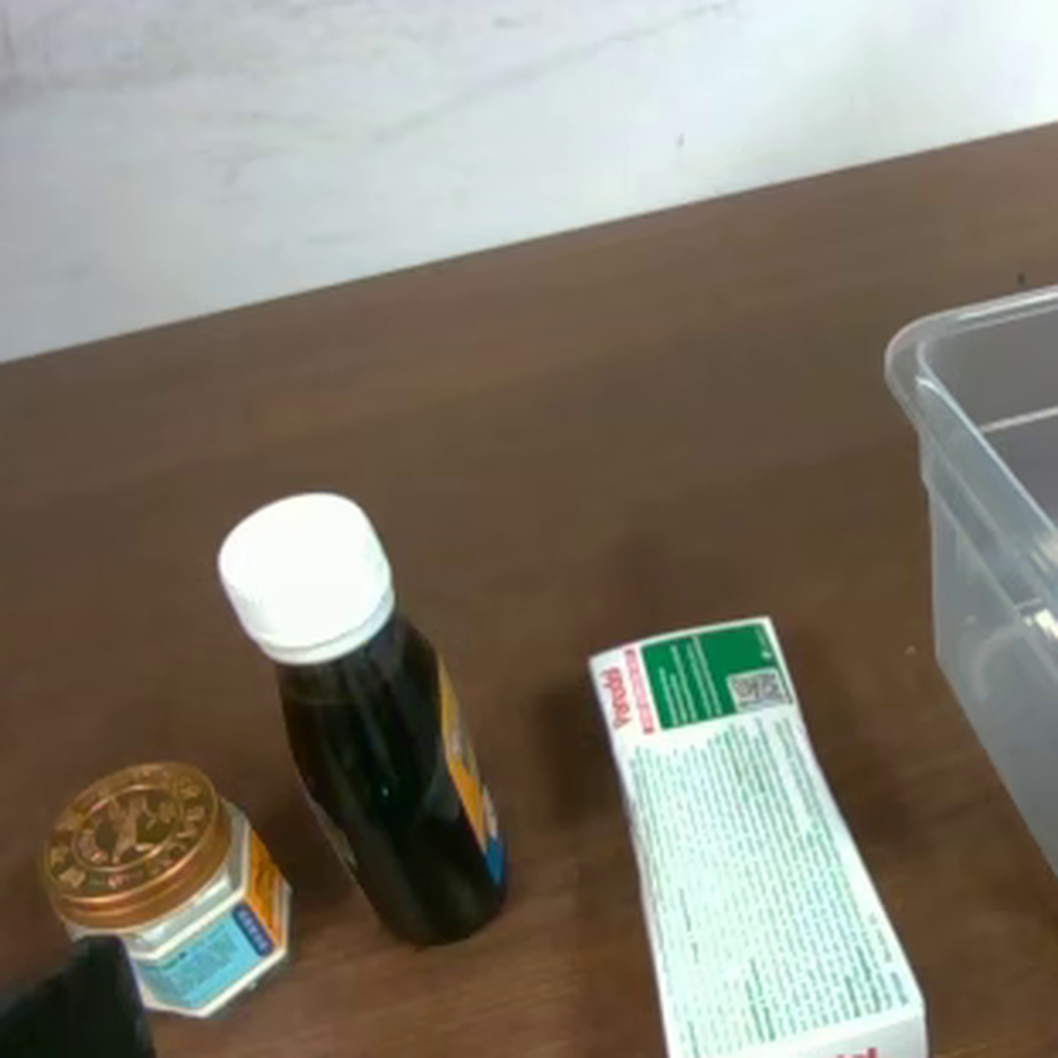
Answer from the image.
Give your best guess for how wide the bottle near x=365, y=685 is.
=> 3.5 cm
If I drew a straight line from the bottle near x=365, y=685 to the printed label near x=464, y=770, how long would it be?
=> 4.0 cm
